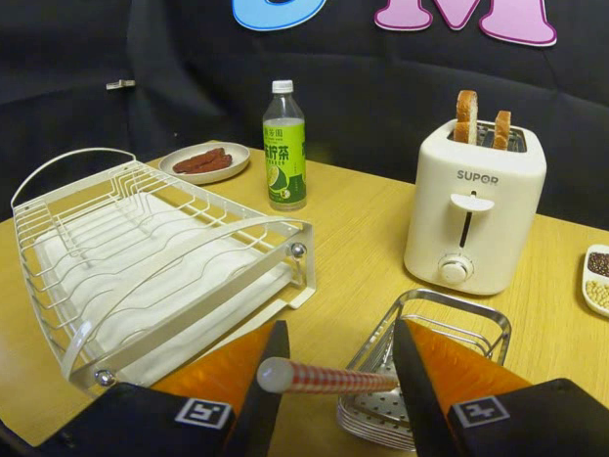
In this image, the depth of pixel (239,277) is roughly 0.246 m.
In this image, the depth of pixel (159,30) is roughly 0.787 m.
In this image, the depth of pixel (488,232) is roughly 0.252 m.
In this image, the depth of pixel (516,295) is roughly 0.288 m.
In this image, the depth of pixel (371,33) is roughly 0.507 m.
